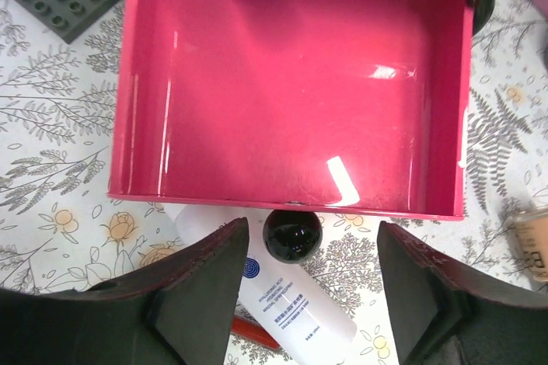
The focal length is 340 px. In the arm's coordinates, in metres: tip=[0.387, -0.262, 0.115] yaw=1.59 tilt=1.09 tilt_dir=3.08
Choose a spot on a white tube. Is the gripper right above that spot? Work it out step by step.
White tube: at (283, 297)
Going straight down, the gripper lands at: (306, 233)
Offset right in the picture ≈ -0.009 m
Offset up in the picture ≈ -0.035 m
Picture right, in the arm's axes = (cos(yaw), sin(yaw)) = (cos(1.59), sin(1.59)) = (-0.019, 1.000)
Picture up, in the arm's axes = (-sin(yaw), cos(yaw)) = (-1.000, -0.019)
Move = offset right × picture right + offset up × picture up = -0.009 × (-0.019, 1.000) + (-0.035) × (-1.000, -0.019) = (0.035, -0.008) m
Target = tip + move = (0.387, -0.262) + (0.035, -0.008) = (0.422, -0.270) m
Distance to move = √(0.035² + (-0.008)²) = 0.036 m
Lined up (within 0.02 m)? 0.036 ≥ 0.02, so no
